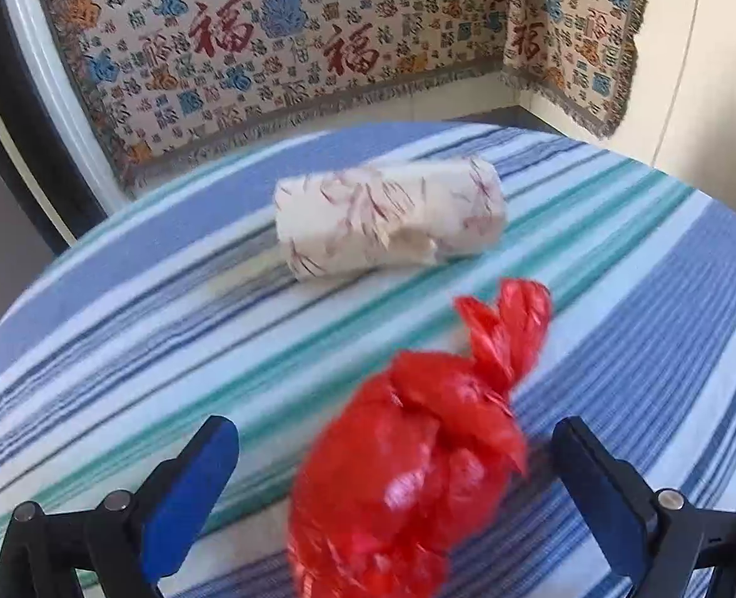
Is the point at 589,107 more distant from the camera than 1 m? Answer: nope
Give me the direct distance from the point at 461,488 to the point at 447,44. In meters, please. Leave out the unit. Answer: 0.916
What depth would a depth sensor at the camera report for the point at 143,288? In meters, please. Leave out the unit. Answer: 0.169
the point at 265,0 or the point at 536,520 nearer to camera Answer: point at 536,520
